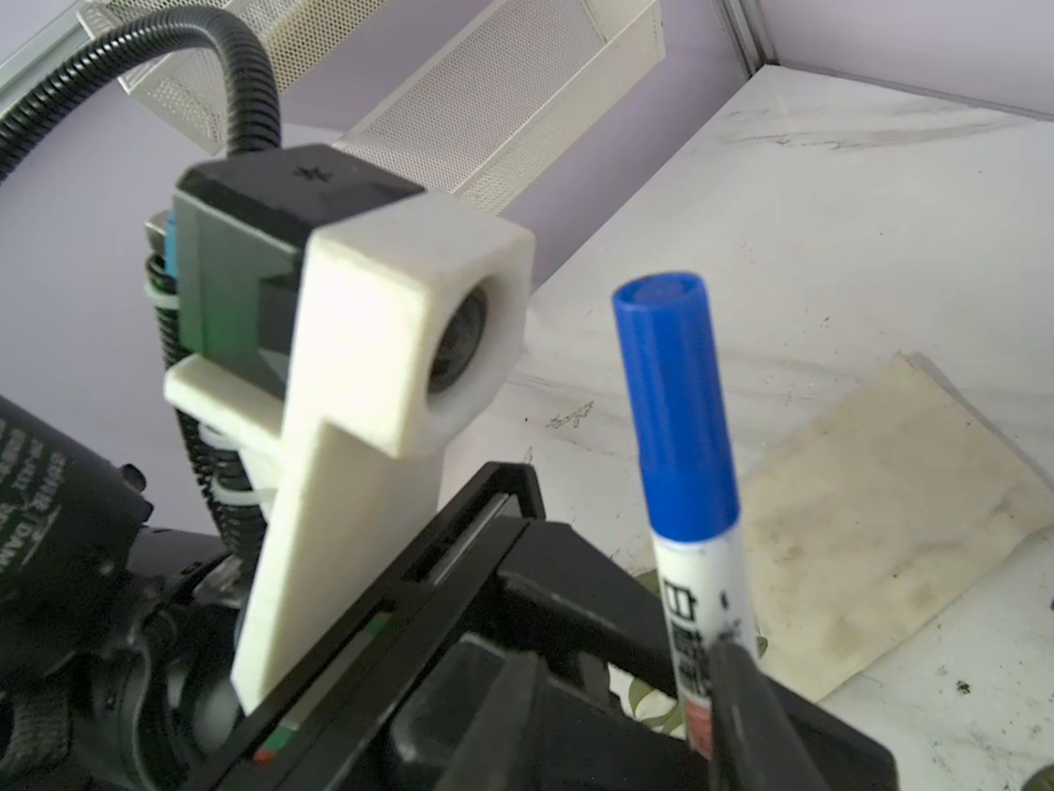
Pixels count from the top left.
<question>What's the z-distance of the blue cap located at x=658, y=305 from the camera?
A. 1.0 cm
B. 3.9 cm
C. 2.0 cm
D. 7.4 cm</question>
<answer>D</answer>
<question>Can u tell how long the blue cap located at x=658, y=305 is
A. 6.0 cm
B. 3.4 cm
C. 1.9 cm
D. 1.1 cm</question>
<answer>B</answer>
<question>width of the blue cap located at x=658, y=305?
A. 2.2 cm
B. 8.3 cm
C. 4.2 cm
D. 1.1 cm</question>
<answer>D</answer>
